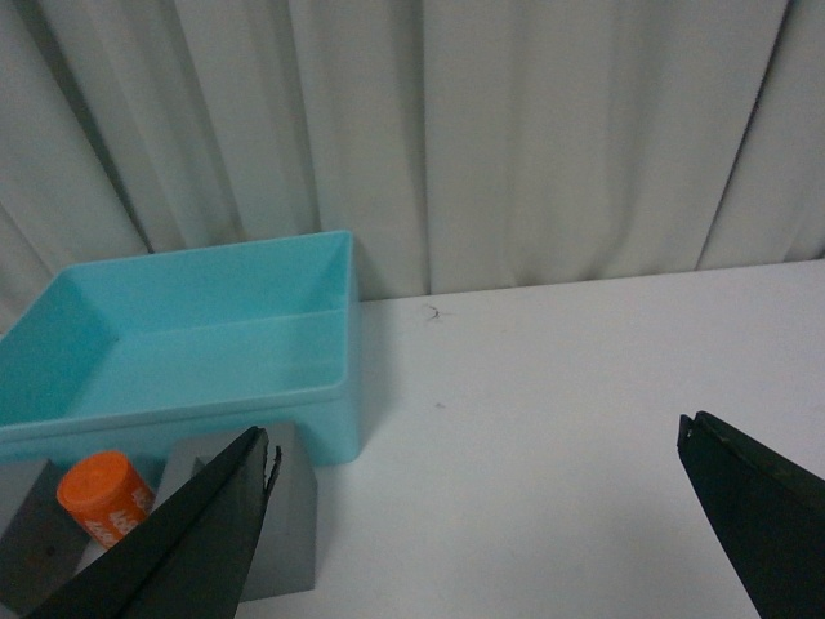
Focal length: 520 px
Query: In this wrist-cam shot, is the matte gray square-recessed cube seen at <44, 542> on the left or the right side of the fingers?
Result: I'd say left.
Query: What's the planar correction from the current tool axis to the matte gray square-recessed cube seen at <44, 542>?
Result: Move the gripper 0.270 meters to the left and 0.250 meters down.
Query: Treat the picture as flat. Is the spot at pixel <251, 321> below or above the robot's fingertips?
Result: In the picture, the spot at pixel <251, 321> is above the robot's fingertips.
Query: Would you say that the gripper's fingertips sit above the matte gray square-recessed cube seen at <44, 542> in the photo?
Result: Yes.
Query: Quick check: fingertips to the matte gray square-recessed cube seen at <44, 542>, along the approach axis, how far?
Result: About 0.155 meters.
